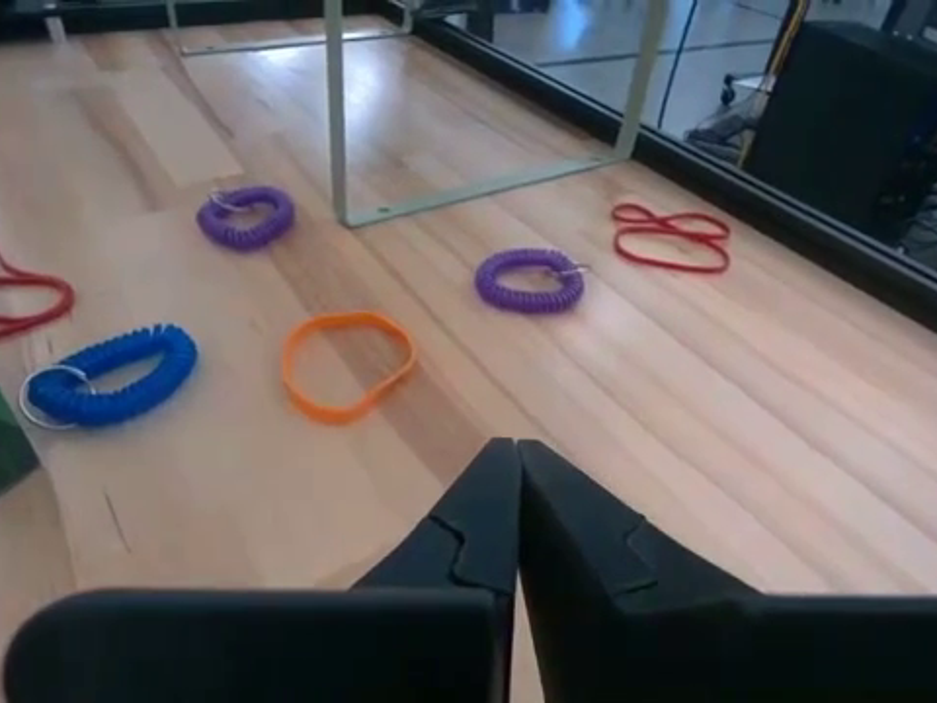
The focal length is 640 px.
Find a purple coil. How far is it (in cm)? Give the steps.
Position in the image: (555, 301)
Opposite edges: (477, 281), (582, 281)
Size in the image = 582 - 477 = 105 px
True size ≈ 5.3 cm
Depth = focal length · true size / size in the image = 640 · 5.3 / 105 = 32.3 cm
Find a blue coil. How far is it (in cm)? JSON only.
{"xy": [82, 409], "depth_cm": 22.3}
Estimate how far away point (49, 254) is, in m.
0.303
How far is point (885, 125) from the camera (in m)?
1.893
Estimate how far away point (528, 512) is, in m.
0.085
